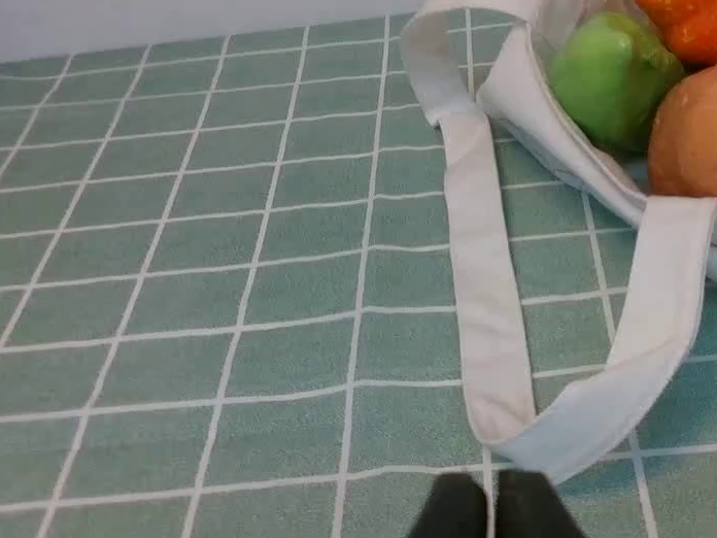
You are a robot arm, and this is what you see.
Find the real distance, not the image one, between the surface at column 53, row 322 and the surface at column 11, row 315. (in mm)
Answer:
19 mm
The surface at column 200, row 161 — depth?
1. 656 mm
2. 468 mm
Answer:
2. 468 mm
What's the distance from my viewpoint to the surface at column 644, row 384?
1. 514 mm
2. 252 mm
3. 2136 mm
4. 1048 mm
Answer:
2. 252 mm
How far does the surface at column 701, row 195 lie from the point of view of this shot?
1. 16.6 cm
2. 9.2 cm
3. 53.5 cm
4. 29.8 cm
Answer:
4. 29.8 cm
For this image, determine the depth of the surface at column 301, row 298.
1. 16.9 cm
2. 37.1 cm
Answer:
2. 37.1 cm
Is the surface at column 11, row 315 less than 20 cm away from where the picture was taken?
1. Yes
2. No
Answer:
2. No
